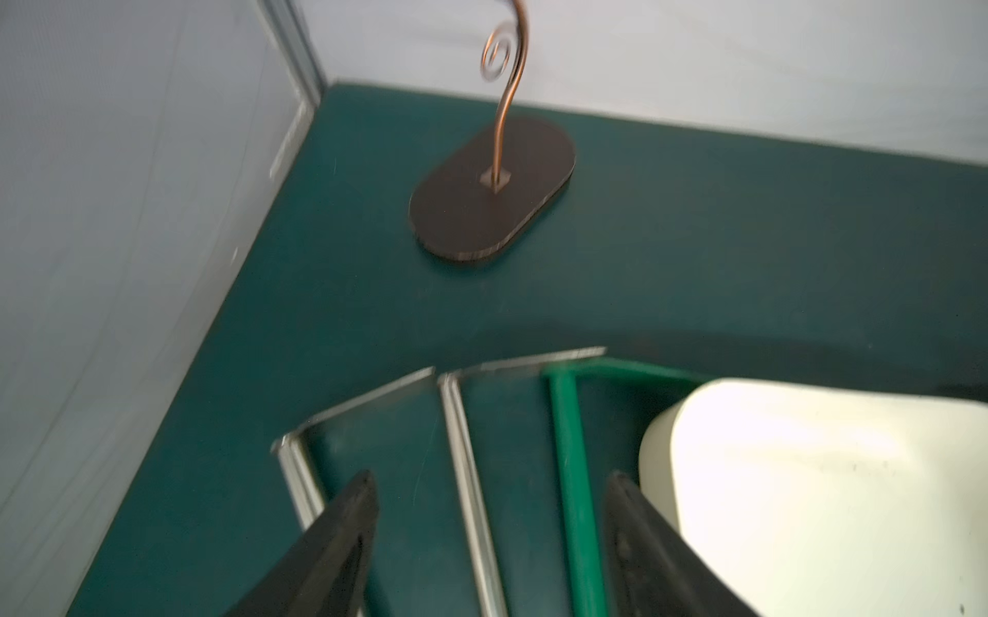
The horizontal direction the red-gripped green hoe at (x=570, y=470) must move in the image to reach the outer steel hoe at (x=296, y=470) is left.
The blue-gripped steel hoe at (x=466, y=470) is placed, relative to the outer steel hoe at (x=296, y=470), to the right in this shot.
